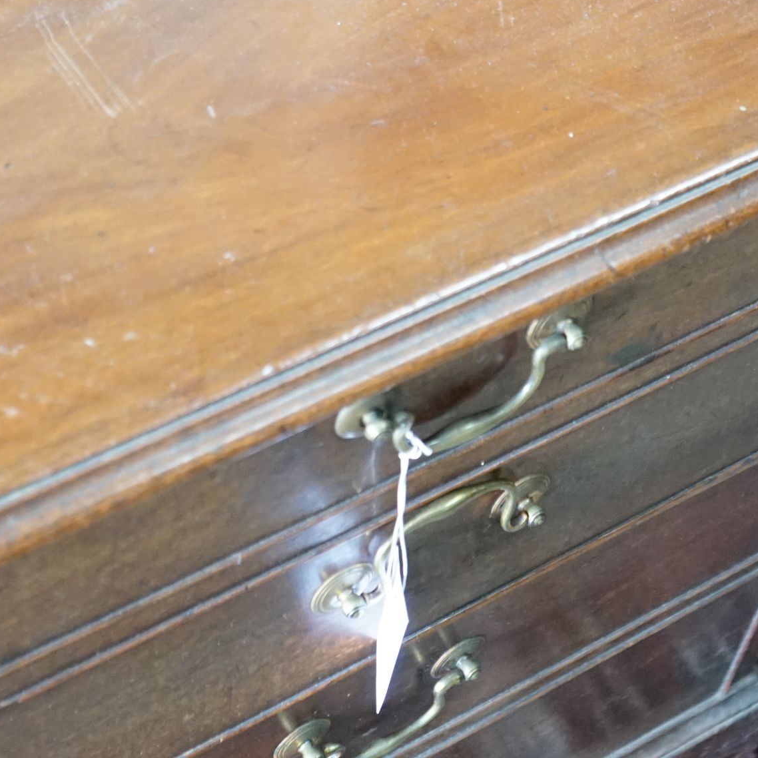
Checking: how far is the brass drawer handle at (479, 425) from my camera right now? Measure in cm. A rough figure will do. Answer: I'd estimate 93 cm.
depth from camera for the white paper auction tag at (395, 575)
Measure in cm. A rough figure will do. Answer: Somewhere near 96 cm.
